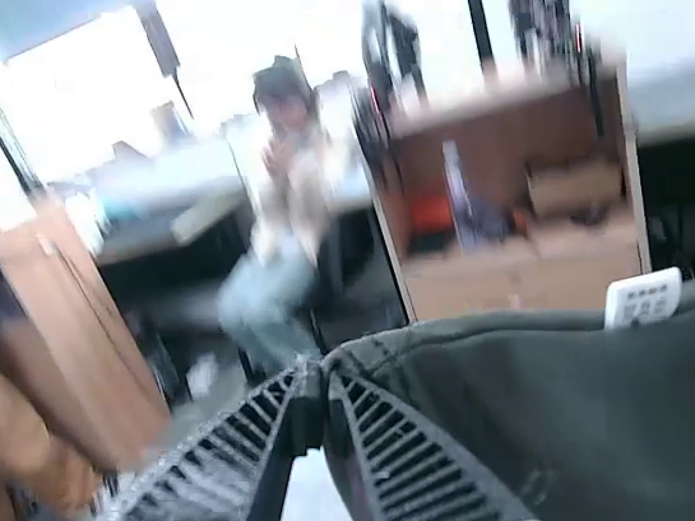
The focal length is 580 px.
[request] Estimate the camera's range to the surface at <103, 150>. Tell me briefly.
[reply] It's about 2.67 m away.
[request] Estimate the camera's range to the surface at <666, 168>. Tell me briefly.
[reply] It's about 1.45 m away.
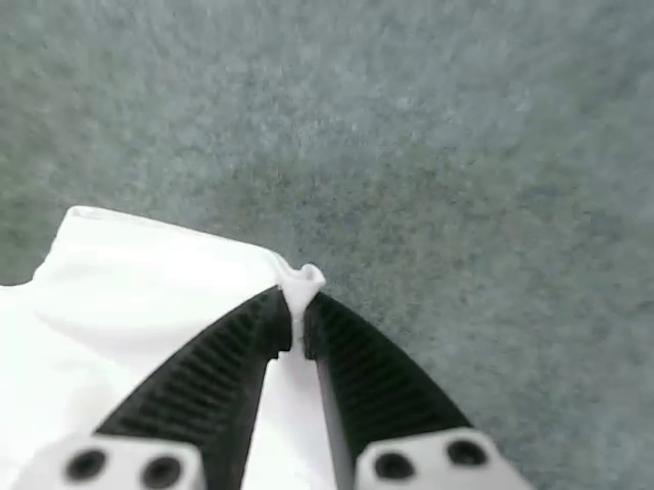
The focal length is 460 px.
[request] Estimate the camera's range to the surface at <128, 39>. Tell me briefly.
[reply] It's about 0.23 m away.
[request] Estimate the camera's range to the surface at <174, 468>. Tell me briefly.
[reply] It's about 0.07 m away.
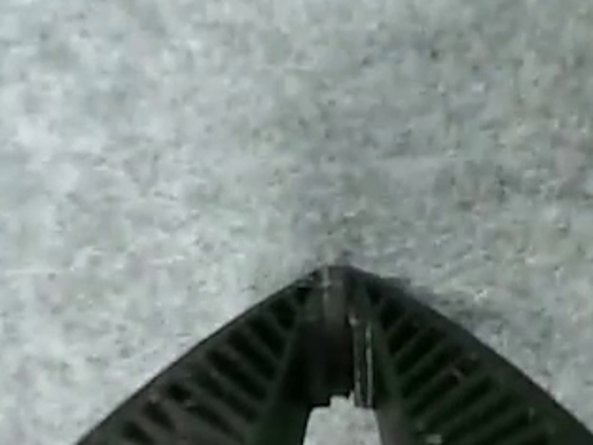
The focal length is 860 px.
[request] Estimate the camera's range to the surface at <563, 360>. Tell me briefly.
[reply] It's about 0.12 m away.
[request] Estimate the camera's range to the surface at <319, 370>. Tell me briefly.
[reply] It's about 0.11 m away.
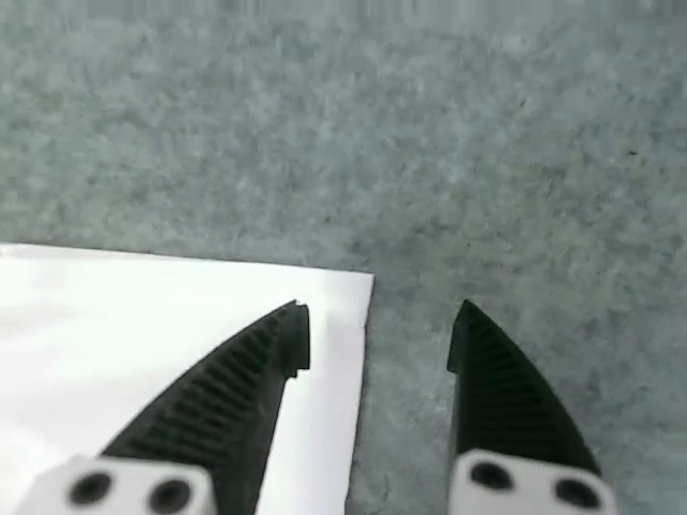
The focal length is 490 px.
[request] Estimate the camera's range to the surface at <315, 310>. Tell me briefly.
[reply] It's about 0.15 m away.
[request] Estimate the camera's range to the surface at <350, 321>. Tell me briefly.
[reply] It's about 0.15 m away.
